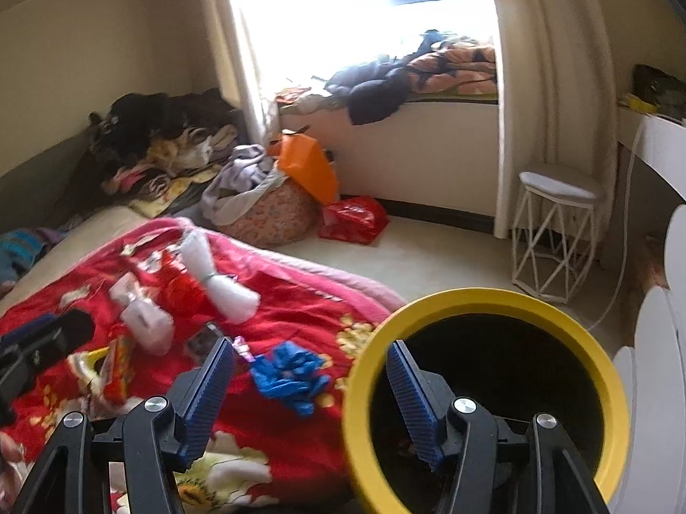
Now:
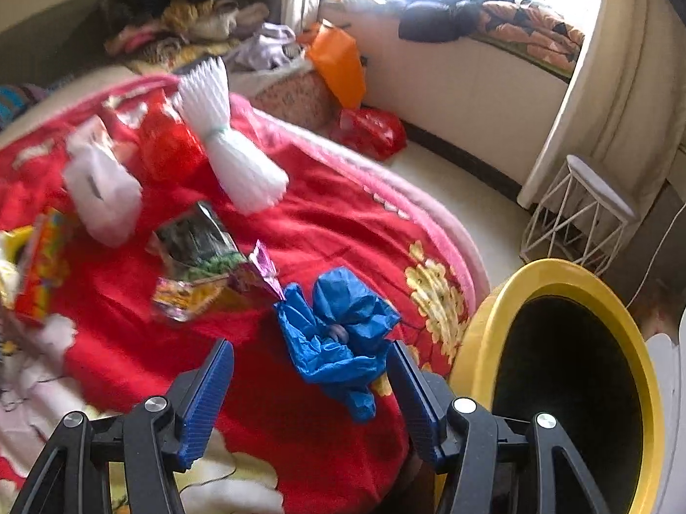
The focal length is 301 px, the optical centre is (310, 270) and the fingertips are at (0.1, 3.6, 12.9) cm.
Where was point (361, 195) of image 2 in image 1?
[308, 294]
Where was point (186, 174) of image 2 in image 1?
[196, 306]
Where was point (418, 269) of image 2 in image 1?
[347, 331]
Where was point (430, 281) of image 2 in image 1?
[356, 337]
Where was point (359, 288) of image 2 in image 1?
[295, 349]
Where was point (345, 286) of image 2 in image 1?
[287, 350]
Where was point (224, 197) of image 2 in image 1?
[223, 316]
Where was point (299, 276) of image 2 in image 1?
[271, 352]
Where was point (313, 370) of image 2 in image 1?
[267, 390]
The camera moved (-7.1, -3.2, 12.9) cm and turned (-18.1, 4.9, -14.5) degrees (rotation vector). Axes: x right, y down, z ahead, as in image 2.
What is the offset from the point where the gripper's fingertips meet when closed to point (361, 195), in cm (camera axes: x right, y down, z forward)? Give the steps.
In image 1: (308, 294)
Lens distortion: small
With the camera's turn undone = (308, 294) rotated by (18.1, -4.9, 14.5) degrees = (288, 194)
Shift in x = 288 - 361 = -73 px
Pixels from centre = 288 - 310 = -22 px
Depth = (focal length · move right - pixels from centre · move ahead) / shift = (301 · (-7.1) - (-22) · 12.9) / (-73) = (-2137.1 - (-283.8)) / (-73) = -1853.3 / (-73) = 25.4 cm
Right of the camera ≈ 4.4 cm
Down from the camera ≈ -6.5 cm
From the fingertips = (right, down, depth) - fingertips = (4.4, -6.5, 25.4) - (0.1, 3.6, 12.9) = (4.3, -10.1, 12.5) cm
Would the fingertips close on that exact spot? no
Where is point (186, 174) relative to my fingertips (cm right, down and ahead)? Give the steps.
In image 1: (196, 306)
Lens distortion: too large to triangulate
Estimated depth ≈ 23.8 cm
Right of the camera ≈ -10.9 cm
Down from the camera ≈ -8.4 cm
From the fingertips = (right, down, depth) - fingertips = (-10.9, -8.4, 23.8) - (0.1, 3.6, 12.9) = (-11.0, -12.0, 10.9) cm
Would the fingertips close on that exact spot? no
